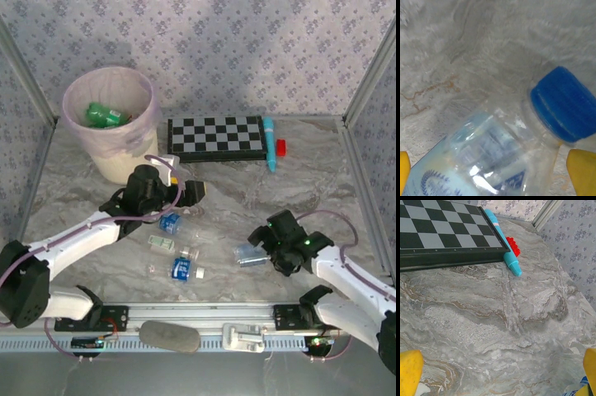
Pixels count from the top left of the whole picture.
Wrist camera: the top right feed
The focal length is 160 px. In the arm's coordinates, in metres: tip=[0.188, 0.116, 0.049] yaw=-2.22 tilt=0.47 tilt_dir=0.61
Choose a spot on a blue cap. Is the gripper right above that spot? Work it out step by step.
Blue cap: pixel (569, 105)
Spot straight below the gripper: (506, 134)
Error right in the image ~ 0.039 m
Error up in the image ~ 0.028 m
Image right, in the arm's axes = (cos(yaw), sin(yaw)) = (cos(-2.22), sin(-2.22)) = (-0.605, -0.797)
Image up, in the arm's axes = (-sin(yaw), cos(yaw)) = (0.797, -0.605)
Move = error right * image right + error up * image up = 0.039 * (-0.605, -0.797) + 0.028 * (0.797, -0.605) = (-0.001, -0.048) m
New position = tip + move = (0.188, 0.116) + (-0.001, -0.048) = (0.187, 0.068) m
Distance to move = sqrt((-0.001)**2 + (-0.048)**2) = 0.048 m
Lined up (within 0.02 m)? 0.048 >= 0.02, so no
